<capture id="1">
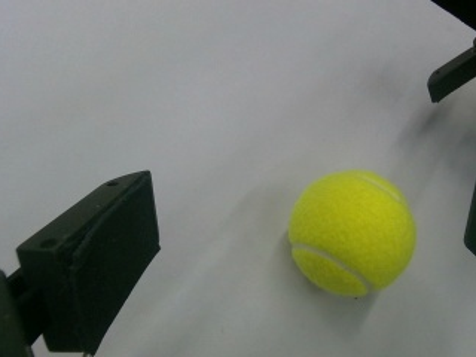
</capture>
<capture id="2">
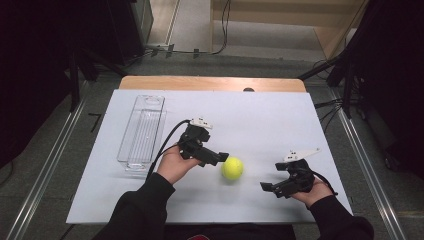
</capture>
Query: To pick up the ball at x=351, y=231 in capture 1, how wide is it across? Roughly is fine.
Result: About 0.06 metres.
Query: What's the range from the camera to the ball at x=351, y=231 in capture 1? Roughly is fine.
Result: About 0.14 metres.
